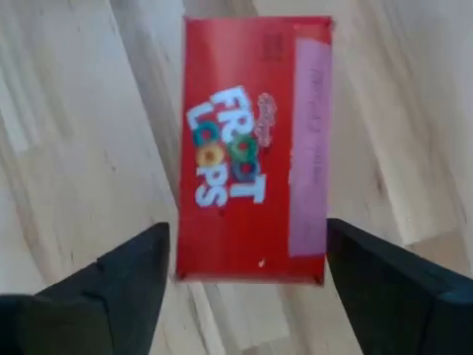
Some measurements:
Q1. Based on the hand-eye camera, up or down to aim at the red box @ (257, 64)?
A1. up

